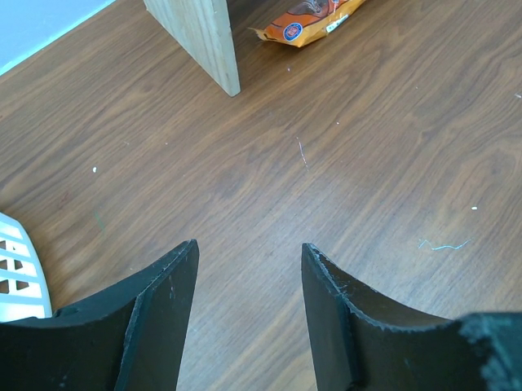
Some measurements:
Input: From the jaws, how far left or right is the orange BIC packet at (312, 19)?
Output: 0.068 m to the right
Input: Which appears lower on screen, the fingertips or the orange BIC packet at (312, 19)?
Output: the fingertips
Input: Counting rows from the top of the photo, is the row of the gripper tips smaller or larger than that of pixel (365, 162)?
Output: larger
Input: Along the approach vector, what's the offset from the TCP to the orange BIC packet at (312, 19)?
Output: 0.346 m
